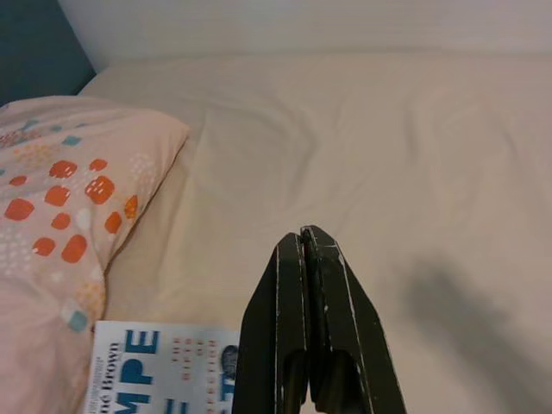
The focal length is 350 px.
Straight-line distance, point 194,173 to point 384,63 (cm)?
51.7 centimeters
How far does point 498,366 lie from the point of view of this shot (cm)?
37.5 centimeters
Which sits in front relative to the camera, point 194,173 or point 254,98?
Point 194,173
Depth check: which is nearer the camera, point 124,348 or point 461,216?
Point 124,348
